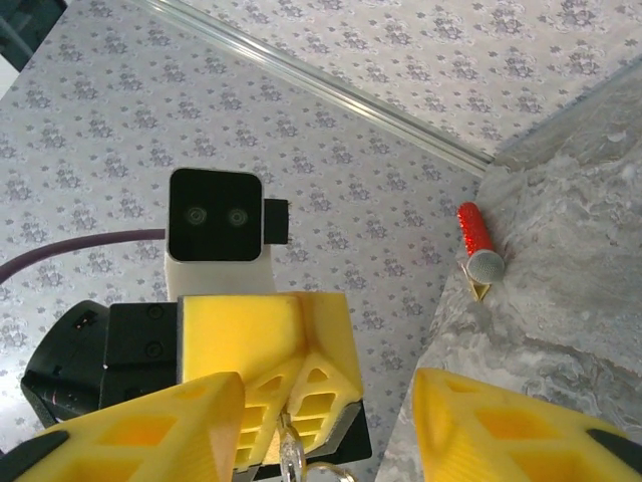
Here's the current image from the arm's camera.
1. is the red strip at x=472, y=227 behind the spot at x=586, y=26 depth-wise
yes
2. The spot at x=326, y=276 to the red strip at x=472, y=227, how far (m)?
approx 0.290 m
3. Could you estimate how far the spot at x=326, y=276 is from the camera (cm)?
About 78.3 cm.
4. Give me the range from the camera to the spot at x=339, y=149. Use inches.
Approximately 33.1 in.
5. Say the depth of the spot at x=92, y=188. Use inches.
About 29.3 in.
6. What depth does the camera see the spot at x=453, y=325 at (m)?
Roughly 0.660 m.
